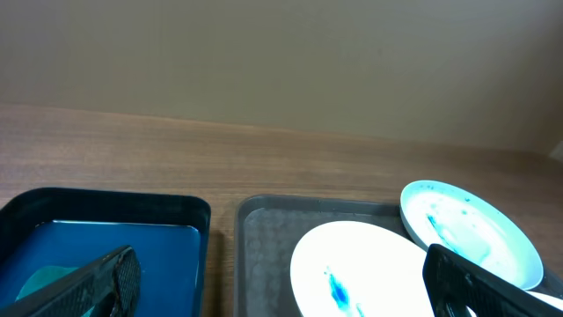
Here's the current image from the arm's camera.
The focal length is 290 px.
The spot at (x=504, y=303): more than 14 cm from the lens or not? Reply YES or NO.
NO.
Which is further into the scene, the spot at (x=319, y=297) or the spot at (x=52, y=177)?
Farther: the spot at (x=52, y=177)
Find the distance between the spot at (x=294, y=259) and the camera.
29.1 cm, roughly.
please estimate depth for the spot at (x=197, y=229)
The depth is 32.4 cm.
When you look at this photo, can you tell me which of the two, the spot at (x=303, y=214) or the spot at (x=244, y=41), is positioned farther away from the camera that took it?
The spot at (x=244, y=41) sits farther back.
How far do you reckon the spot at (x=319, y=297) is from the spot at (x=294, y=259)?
The distance is about 4.4 cm.
